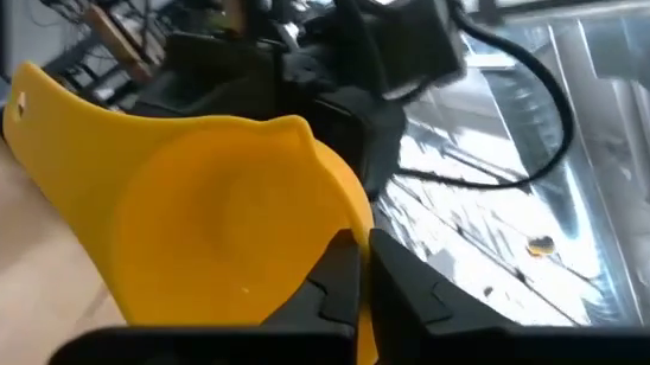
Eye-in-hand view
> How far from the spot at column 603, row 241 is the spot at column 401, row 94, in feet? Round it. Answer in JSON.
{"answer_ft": 10}
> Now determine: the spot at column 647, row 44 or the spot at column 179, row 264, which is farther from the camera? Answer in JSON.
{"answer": "spot at column 647, row 44"}
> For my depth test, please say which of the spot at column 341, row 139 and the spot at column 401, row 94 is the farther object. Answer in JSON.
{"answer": "spot at column 401, row 94"}
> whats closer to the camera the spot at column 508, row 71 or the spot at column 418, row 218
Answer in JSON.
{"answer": "spot at column 508, row 71"}
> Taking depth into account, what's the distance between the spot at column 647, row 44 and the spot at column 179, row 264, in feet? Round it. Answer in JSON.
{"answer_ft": 6}
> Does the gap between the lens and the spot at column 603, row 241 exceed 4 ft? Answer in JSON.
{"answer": true}
